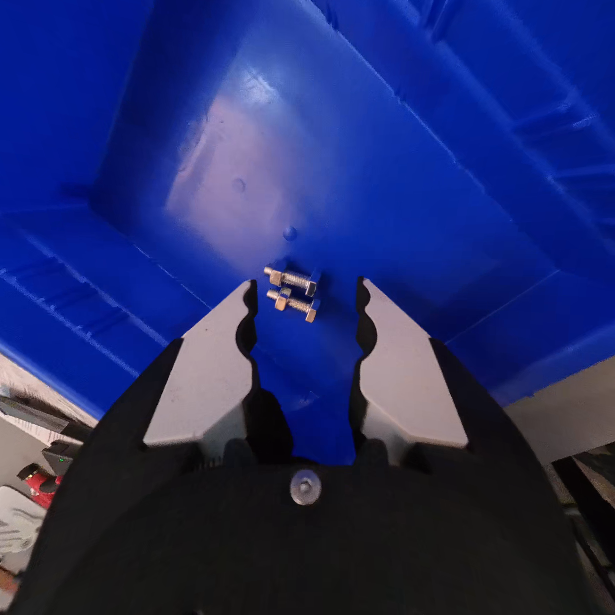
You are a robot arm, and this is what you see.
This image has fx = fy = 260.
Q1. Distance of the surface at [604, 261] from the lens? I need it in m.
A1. 0.111

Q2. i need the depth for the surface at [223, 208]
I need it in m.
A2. 0.175

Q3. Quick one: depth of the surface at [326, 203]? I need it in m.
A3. 0.160

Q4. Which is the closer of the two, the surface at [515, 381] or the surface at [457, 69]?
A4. surface at [457, 69]

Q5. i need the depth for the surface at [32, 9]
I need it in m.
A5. 0.108

